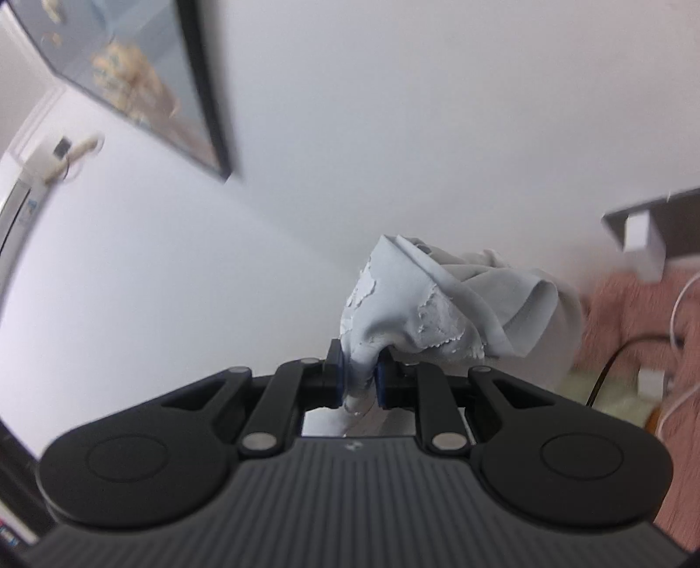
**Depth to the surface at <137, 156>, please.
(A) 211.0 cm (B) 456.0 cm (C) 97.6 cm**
C

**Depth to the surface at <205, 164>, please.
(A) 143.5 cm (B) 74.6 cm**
B

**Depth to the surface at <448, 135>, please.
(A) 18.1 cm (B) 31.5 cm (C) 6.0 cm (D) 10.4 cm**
B

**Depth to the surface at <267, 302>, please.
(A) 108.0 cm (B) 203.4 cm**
A

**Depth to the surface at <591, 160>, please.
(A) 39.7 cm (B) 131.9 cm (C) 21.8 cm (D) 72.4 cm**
C

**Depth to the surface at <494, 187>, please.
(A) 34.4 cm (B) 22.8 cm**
A

